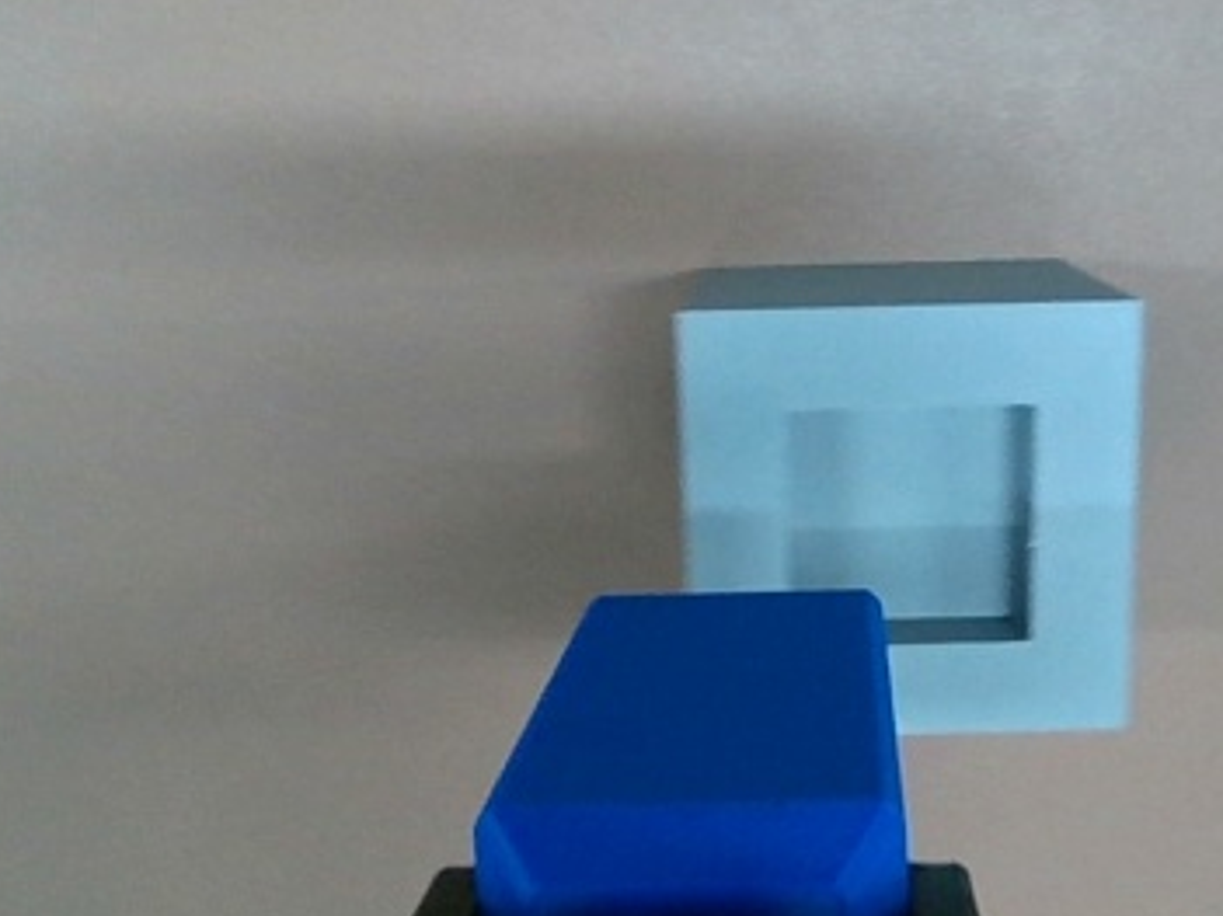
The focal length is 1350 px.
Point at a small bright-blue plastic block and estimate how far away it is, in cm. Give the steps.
Location: (691, 827)
Endpoints: (484, 909), (909, 898)
Span in pixels = √((909 − 484)² + (909 − 898)²) = 425 px
True span ≈ 4.4 cm
Depth = focal length × true span ÷ span in pixels = 1350 × 4.4 ÷ 425 = 14.0 cm
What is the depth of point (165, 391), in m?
0.34
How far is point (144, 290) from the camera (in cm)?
33.9
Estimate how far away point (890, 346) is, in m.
0.26
